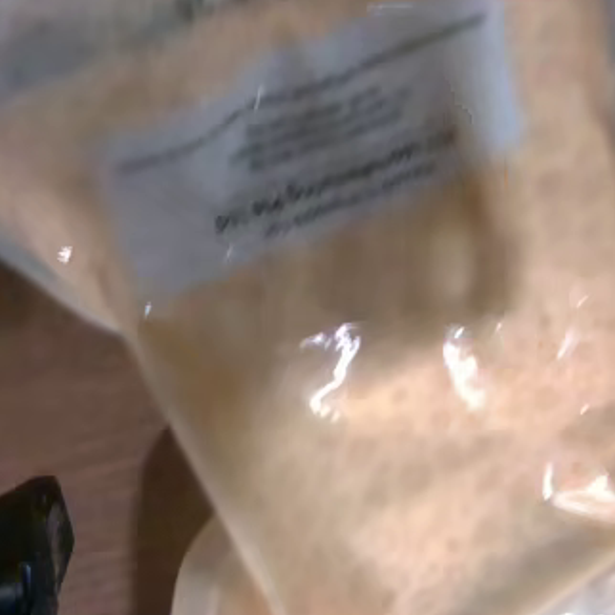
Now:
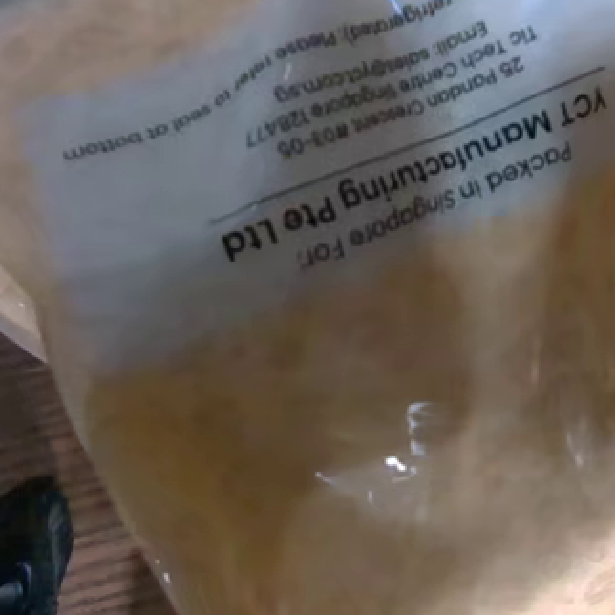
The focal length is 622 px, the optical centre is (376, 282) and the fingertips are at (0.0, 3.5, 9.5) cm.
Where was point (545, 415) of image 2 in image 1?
[430, 346]
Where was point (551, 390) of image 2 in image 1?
[432, 328]
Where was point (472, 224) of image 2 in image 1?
[374, 212]
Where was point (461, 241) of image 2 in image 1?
[366, 223]
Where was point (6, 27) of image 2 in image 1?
[71, 87]
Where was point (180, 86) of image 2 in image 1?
[187, 126]
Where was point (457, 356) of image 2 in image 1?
[365, 301]
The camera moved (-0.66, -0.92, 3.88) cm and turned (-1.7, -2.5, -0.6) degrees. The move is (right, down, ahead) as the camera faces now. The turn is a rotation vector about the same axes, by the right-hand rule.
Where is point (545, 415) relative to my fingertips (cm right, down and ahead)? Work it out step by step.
Same point in image 1: (430, 346)
Lens distortion: small
With the camera's turn undone = (430, 346) rotated by (1.7, 2.5, 0.6) degrees = (457, 328)
Disparity in x = 457 - 545 = -88 px
Pixels from centre = 457 - 376 = 81 px
Depth = (focal length * move right - pixels from centre * move ahead) / disparity = (622 * (-0.66) - 81 * 3.88) / (-88) = (-410.52 - 314.28) / (-88) = -724.8 / (-88) = 8.2 cm
Right of the camera = (x - centre x) * depth / focal length = (545 - 376) * 8.2 / 622 = 2.2 cm
Down from the camera = (y - centre y) * depth / focal length = (415 - 282) * 8.2 / 622 = 1.8 cm
From the fingertips = (right, down, depth) - fingertips = (2.2, 1.8, 8.2) - (0.0, 3.5, 9.5) = (2.2, -1.7, -1.3) cm
Between the fingers? no
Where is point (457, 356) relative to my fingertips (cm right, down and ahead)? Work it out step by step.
Same point in image 1: (365, 301)
Lens distortion: small
With the camera's turn undone = (365, 301) rotated by (1.7, 2.5, 0.6) degrees = (392, 283)
Disparity in y = 283 - 356 = -73 px
Pixels from centre = 283 - 282 = 1 px
Depth = (focal length * move down - pixels from centre * move ahead) / disparity = (622 * (-0.92) - 1 * 3.88) / (-73) = (-572.24 - 3.88) / (-73) = -576.12 / (-73) = 7.9 cm
Right of the camera = (x - centre x) * depth / focal length = (457 - 376) * 7.9 / 622 = 1.0 cm
Down from the camera = (y - centre y) * depth / focal length = (356 - 282) * 7.9 / 622 = 0.9 cm
From the fingertips = (right, down, depth) - fingertips = (1.0, 0.9, 7.9) - (0.0, 3.5, 9.5) = (1.0, -2.6, -1.6) cm
Between the fingers? no
